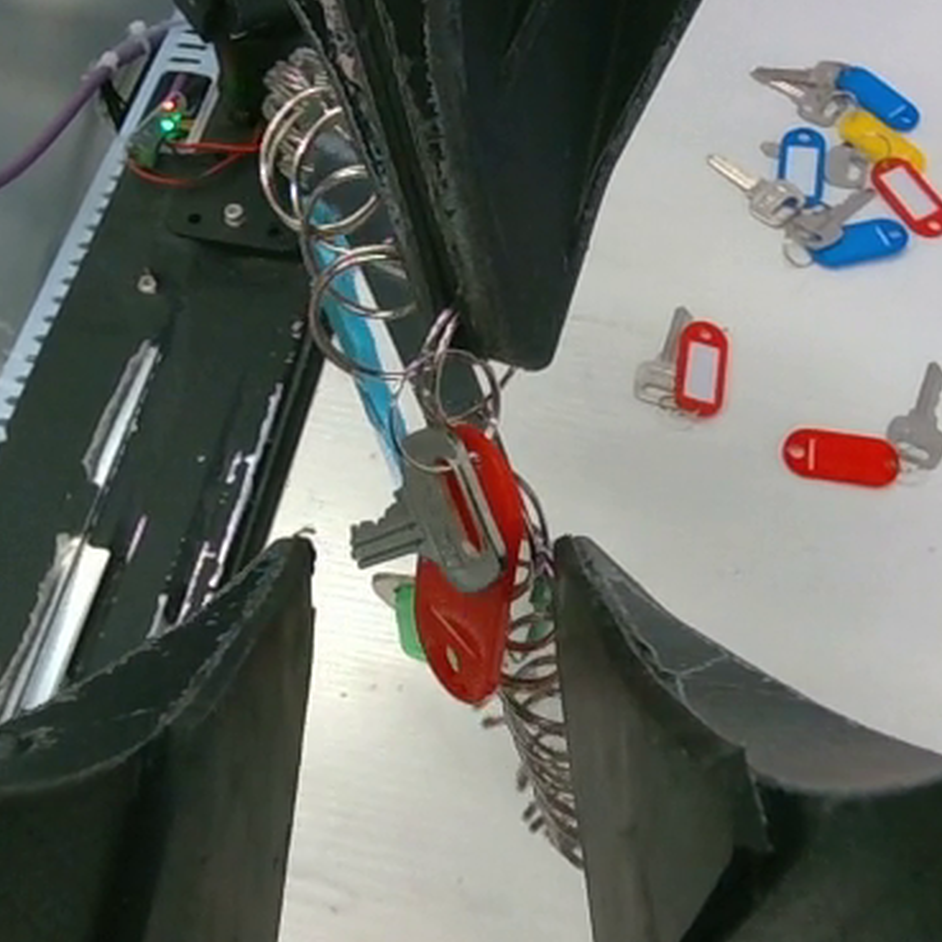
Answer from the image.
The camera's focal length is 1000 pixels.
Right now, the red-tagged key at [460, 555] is 0.2 inches from the gripper tips.
